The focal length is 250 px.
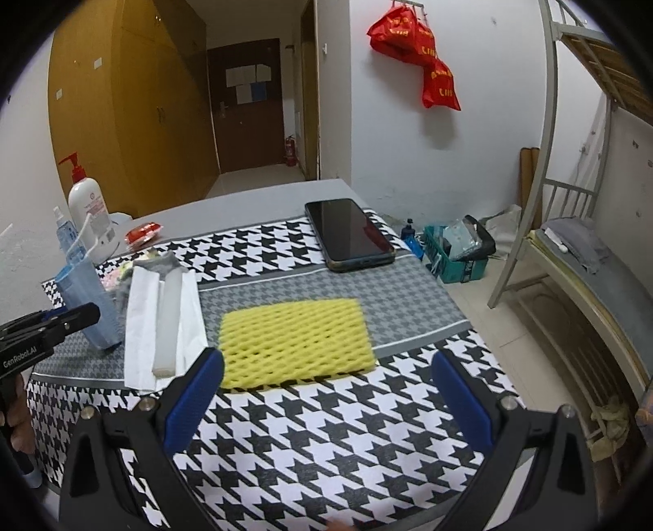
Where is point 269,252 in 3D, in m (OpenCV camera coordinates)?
(-0.068, -0.031, 0.291)

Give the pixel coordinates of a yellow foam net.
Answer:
(296, 335)

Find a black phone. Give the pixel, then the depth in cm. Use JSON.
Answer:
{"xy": [349, 233], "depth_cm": 29.6}

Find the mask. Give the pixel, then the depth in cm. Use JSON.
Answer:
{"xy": [140, 326], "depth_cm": 17.2}

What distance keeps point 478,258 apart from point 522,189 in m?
0.857

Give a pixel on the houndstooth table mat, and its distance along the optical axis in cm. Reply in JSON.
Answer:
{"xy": [327, 429], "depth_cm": 13.7}

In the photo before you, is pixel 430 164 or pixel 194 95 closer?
pixel 430 164

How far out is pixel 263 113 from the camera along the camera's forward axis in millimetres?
2943

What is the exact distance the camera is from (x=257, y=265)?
0.271m

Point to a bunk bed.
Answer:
[622,295]

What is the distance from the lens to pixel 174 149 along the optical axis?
5.484 feet

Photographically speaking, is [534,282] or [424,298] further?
[534,282]

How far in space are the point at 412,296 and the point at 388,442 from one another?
138 mm

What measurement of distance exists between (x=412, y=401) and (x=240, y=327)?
136 millimetres

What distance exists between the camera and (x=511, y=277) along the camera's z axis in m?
1.251

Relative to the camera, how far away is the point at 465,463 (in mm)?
107

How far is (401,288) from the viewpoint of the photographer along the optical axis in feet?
0.778

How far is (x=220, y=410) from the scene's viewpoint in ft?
0.474

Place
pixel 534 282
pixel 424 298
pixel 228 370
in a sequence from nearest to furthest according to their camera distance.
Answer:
1. pixel 228 370
2. pixel 424 298
3. pixel 534 282

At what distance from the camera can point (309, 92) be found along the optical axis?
2.042 metres

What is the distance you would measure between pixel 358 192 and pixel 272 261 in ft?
3.715

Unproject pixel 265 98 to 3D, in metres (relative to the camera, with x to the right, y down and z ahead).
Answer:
(-0.869, -2.550, 2.806)
